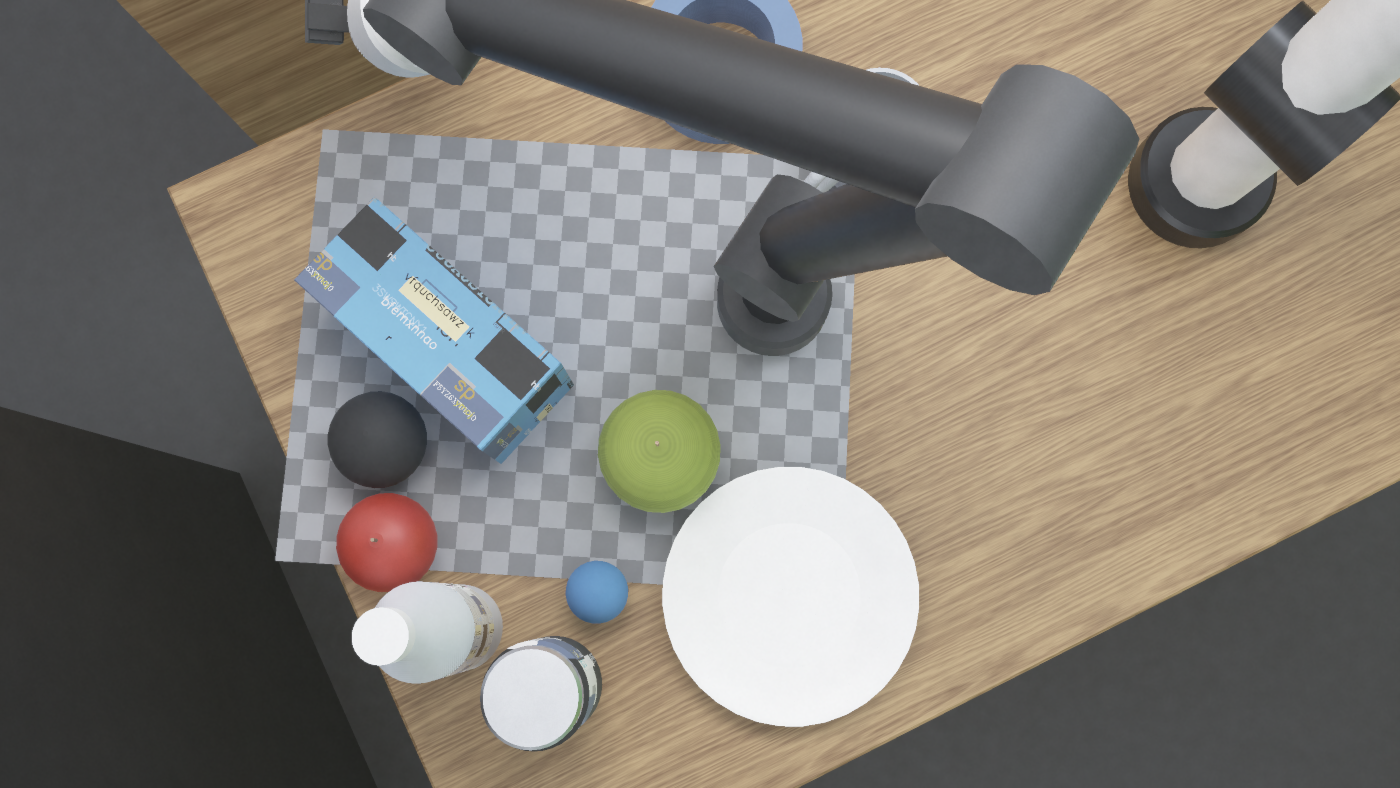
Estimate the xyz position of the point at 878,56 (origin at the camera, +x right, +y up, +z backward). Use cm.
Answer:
(13.4, 25.3, -98.6)

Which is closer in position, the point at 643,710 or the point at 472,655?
the point at 472,655

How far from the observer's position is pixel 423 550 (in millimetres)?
880

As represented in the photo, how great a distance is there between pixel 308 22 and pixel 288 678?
3.495 ft

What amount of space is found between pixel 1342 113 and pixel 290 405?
0.71 m

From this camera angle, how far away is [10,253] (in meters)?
1.94

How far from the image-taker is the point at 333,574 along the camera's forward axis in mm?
1864

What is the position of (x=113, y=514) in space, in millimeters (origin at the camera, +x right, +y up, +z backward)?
(-616, -127, -1382)

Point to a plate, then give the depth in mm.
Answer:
[790,596], 918 mm

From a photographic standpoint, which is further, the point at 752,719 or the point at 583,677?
the point at 752,719

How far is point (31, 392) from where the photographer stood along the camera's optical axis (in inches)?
75.02

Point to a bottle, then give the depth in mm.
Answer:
[429, 631], 743 mm

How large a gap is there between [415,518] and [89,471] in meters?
0.67

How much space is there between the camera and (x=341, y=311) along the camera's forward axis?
86.3 centimetres

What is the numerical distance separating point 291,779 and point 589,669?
0.83 m

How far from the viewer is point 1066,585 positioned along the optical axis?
92.5cm

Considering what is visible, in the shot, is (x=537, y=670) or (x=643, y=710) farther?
(x=643, y=710)

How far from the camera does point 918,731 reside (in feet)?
6.00

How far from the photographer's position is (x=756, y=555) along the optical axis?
922 millimetres
